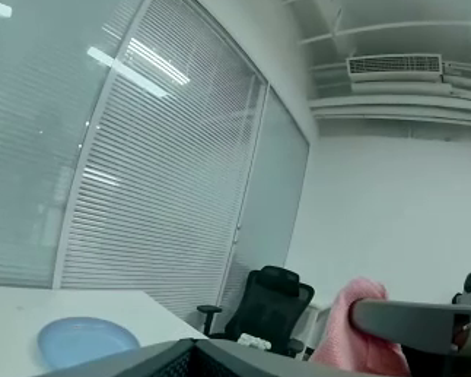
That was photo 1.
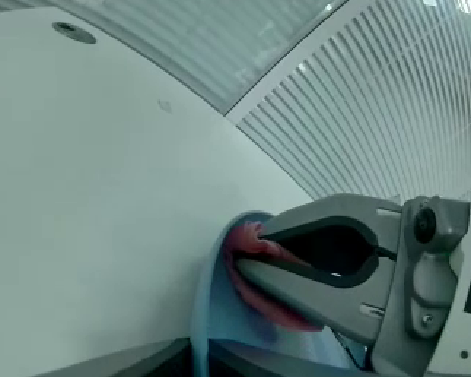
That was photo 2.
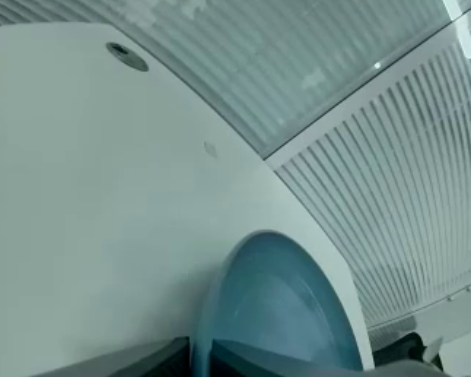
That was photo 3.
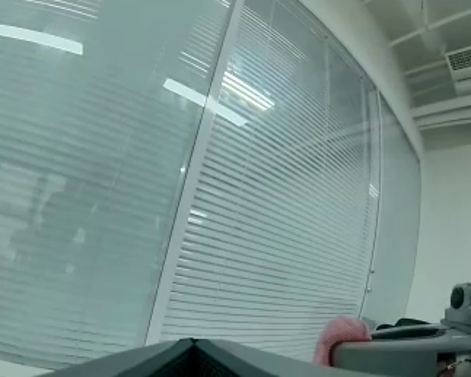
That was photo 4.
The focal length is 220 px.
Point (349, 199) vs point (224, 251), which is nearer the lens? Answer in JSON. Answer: {"result": "point (224, 251)"}
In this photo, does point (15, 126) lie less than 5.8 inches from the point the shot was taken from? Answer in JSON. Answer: {"result": false}
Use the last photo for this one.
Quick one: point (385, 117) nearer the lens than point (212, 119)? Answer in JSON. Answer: {"result": false}
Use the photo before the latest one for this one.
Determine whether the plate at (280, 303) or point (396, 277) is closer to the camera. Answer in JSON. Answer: {"result": "plate at (280, 303)"}
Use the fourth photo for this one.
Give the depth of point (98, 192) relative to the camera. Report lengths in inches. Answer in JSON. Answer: {"result_in": 16.3}
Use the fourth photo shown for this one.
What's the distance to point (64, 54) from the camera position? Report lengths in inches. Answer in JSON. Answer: {"result_in": 15.9}
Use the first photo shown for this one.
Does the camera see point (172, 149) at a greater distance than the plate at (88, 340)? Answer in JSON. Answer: {"result": true}
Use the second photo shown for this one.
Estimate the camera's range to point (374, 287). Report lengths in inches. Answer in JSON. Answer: {"result_in": 4.1}
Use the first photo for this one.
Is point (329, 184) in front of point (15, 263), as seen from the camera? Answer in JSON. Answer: {"result": false}
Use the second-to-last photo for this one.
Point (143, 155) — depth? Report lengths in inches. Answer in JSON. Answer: {"result_in": 6.6}
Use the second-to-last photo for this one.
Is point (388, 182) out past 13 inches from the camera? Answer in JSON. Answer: {"result": true}
